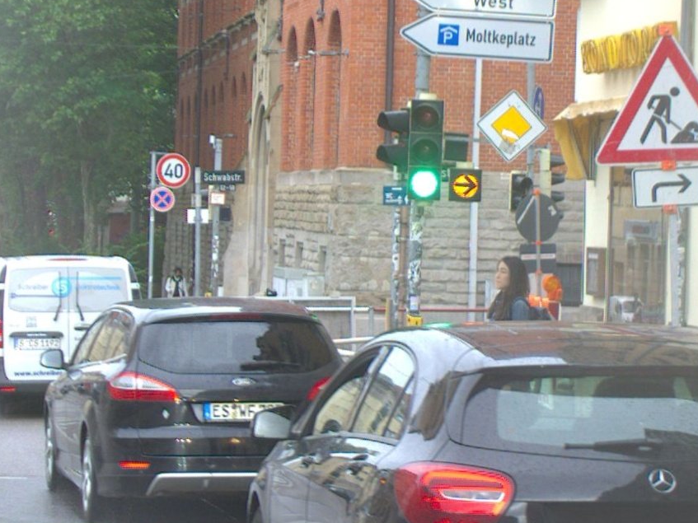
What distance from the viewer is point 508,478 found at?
28.2ft

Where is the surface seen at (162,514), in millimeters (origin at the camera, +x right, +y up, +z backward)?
(-1166, -1575, -17650)

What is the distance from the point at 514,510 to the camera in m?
8.76

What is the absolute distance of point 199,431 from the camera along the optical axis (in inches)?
686

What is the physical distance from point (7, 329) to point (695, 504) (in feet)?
84.7

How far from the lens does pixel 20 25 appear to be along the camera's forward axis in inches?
2784

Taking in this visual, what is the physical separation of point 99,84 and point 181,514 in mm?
54065

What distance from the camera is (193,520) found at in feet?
61.7

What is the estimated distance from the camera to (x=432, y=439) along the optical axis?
29.0 ft

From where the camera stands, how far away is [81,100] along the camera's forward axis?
235 feet

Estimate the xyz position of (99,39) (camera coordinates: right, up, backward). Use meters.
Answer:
(-6.36, 5.61, -71.89)

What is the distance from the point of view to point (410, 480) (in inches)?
345

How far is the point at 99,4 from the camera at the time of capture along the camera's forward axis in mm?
71274

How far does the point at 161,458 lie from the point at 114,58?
5673 cm

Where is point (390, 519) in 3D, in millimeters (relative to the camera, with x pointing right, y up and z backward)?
(128, -797, -8801)
